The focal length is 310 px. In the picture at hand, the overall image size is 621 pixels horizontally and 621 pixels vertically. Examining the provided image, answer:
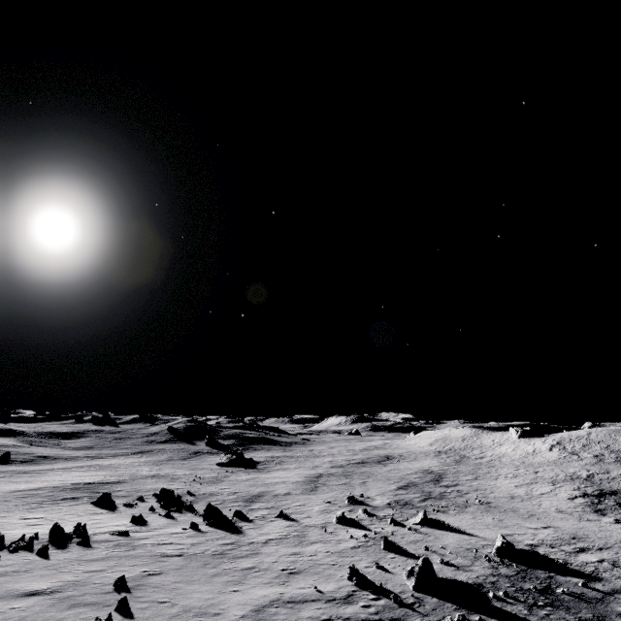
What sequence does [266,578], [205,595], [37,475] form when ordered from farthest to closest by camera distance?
[37,475], [266,578], [205,595]

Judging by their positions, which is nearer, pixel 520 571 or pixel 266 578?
pixel 266 578

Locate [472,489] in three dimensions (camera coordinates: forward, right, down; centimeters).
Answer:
(3897, 2028, 2247)

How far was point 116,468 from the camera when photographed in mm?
54844

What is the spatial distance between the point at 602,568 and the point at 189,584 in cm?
2267

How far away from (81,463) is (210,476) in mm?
32949

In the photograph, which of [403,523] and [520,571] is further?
[403,523]

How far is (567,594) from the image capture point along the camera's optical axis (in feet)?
49.0

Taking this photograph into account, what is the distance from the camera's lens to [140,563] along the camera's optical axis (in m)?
15.5

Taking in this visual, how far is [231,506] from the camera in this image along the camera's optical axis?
3133cm

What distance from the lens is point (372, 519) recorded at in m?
26.6

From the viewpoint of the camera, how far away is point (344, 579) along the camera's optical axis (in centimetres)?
1535

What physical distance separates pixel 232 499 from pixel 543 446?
64063 millimetres

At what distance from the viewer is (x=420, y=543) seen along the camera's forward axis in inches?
827

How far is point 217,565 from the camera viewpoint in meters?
16.0

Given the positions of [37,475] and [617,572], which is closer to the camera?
[617,572]

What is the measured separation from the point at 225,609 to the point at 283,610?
221 centimetres

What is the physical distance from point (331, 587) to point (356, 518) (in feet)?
45.3

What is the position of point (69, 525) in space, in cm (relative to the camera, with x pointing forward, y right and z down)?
(2297, -1784, 1590)

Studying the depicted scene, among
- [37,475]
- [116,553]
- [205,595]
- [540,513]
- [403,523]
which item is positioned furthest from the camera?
[37,475]

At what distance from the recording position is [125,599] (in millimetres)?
11133

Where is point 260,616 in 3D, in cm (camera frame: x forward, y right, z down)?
(1141, -184, 1125)

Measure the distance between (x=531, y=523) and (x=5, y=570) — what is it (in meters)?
34.9
